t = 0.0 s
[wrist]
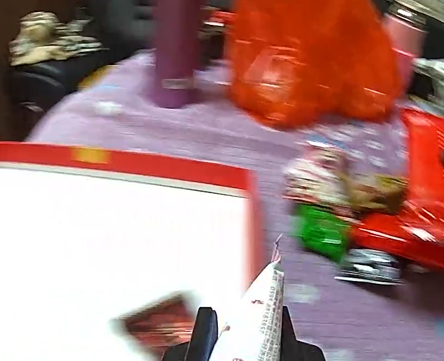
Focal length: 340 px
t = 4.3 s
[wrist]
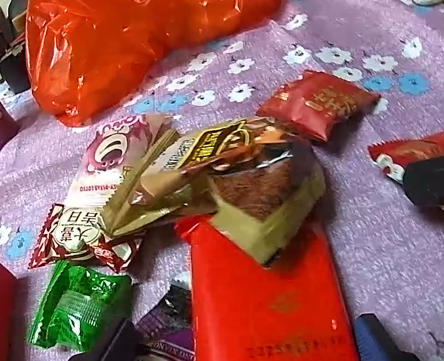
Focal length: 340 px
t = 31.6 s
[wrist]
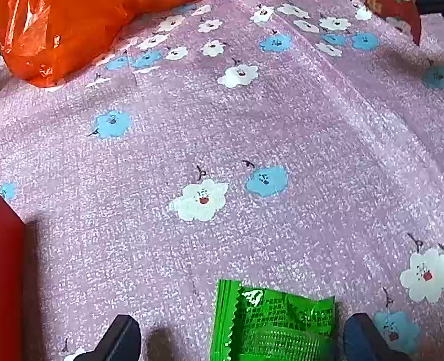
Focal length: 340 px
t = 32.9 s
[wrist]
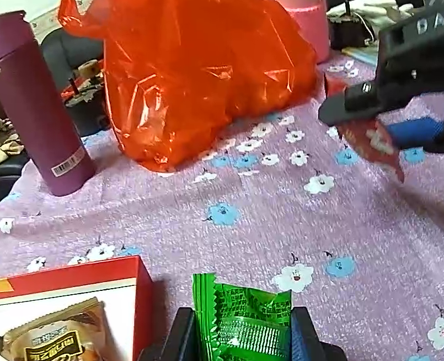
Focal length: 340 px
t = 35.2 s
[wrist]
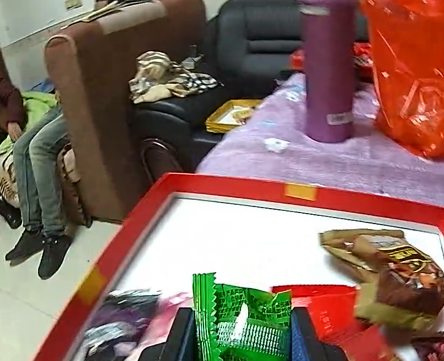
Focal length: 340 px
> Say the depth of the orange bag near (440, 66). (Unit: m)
0.344
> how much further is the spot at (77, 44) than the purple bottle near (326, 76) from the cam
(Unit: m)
0.722
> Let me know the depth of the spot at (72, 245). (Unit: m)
1.550
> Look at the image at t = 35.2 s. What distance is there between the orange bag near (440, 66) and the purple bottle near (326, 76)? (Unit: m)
0.151
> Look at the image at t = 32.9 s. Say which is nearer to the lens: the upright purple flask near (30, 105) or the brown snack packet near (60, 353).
brown snack packet
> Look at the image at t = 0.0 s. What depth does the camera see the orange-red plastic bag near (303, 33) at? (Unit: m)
0.373
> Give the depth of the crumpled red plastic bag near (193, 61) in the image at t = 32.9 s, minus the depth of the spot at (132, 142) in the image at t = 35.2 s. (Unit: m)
-1.152
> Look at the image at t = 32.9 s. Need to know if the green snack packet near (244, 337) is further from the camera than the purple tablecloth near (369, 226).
no
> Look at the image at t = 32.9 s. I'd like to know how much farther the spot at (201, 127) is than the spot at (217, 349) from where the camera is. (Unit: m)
0.251
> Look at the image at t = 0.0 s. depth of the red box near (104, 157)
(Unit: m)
0.274
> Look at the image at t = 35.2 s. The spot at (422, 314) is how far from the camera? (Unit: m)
0.164
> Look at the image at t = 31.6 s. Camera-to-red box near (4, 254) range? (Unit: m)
0.140
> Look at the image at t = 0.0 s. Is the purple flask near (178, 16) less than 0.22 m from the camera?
no
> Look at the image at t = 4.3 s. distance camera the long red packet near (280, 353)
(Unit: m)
0.094
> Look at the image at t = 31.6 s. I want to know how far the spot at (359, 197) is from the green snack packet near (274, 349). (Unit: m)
0.084
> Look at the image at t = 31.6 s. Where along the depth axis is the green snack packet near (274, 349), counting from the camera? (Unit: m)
0.101
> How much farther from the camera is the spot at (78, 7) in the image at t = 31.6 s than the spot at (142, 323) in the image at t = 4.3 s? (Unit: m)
0.116
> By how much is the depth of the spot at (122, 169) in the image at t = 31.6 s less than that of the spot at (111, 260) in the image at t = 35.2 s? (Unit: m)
0.069
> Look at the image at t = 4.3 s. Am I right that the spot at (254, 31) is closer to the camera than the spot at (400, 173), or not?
no
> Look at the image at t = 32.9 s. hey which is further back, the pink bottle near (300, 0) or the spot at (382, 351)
pink bottle near (300, 0)
